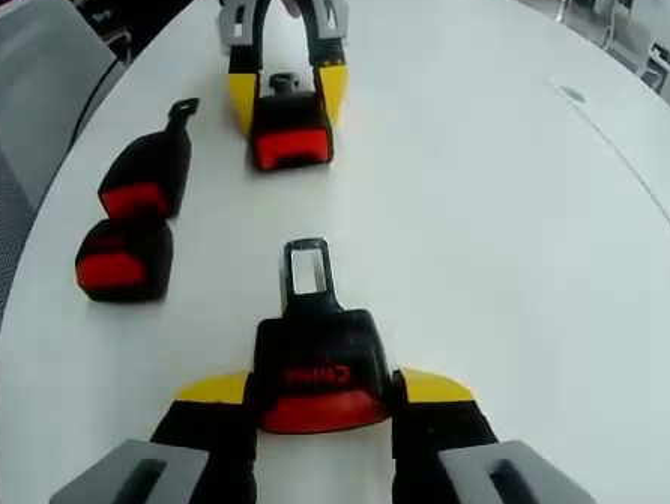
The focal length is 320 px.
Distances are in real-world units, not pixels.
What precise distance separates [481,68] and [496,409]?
15.00 inches

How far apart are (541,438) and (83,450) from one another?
217mm

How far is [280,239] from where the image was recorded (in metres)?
0.168

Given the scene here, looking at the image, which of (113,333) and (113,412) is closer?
(113,412)

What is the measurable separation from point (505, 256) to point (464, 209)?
3.9cm

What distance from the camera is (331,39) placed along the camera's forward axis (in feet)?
0.628

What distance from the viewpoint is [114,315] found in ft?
0.452

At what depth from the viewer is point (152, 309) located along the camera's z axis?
142 mm

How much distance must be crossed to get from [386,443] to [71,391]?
15.6cm

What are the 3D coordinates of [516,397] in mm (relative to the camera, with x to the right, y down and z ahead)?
(85, 68, 120)

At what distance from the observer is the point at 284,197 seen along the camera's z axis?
186 millimetres

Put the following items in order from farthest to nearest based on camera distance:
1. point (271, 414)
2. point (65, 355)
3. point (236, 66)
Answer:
1. point (236, 66)
2. point (65, 355)
3. point (271, 414)

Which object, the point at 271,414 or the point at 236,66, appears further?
the point at 236,66

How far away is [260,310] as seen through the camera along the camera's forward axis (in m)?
0.145

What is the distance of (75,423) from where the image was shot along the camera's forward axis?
10.1cm

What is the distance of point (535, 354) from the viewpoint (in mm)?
131

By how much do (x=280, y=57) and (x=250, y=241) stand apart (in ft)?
0.866

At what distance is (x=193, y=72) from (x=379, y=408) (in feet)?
1.252

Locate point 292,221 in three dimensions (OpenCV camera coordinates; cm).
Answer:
(-2.4, -1.7, 17.5)

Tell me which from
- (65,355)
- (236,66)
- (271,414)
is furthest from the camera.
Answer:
(236,66)

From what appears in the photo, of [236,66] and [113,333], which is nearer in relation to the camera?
[113,333]

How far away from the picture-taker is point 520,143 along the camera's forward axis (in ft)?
0.757

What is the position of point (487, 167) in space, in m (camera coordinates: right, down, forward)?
(0.113, -0.060, 0.209)
